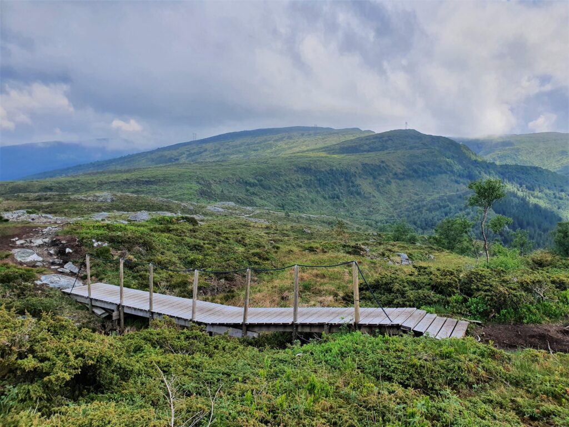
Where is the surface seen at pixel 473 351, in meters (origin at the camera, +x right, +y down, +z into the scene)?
(3.96, 2.90, 6.40)

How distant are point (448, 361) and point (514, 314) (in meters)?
4.63

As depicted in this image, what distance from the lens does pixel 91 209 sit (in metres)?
54.1

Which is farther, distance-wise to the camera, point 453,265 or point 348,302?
point 453,265

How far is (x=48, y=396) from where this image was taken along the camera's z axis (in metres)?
4.98

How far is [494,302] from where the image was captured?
9453mm

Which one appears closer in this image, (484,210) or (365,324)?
(365,324)

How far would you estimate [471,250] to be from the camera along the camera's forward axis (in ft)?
171

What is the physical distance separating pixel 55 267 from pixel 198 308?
10667mm

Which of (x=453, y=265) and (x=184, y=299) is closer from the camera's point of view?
(x=184, y=299)

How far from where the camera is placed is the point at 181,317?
11.0 m

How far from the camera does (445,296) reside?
1116cm

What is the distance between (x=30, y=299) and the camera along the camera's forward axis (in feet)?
40.7

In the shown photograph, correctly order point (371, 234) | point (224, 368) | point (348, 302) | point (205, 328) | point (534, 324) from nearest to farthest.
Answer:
point (224, 368) < point (534, 324) < point (205, 328) < point (348, 302) < point (371, 234)

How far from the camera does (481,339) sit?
780 centimetres

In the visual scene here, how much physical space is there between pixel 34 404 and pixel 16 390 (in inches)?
14.8

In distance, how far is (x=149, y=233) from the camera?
23.9m

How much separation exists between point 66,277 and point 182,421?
15.2 m

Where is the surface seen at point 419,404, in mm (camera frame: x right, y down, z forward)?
(2071, 2934, 4688)

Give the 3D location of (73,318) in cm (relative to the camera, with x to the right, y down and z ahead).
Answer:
(-869, 434, 1256)

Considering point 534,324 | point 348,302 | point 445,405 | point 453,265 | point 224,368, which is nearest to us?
point 445,405

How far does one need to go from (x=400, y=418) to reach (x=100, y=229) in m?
24.1

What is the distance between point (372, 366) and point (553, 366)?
331 cm
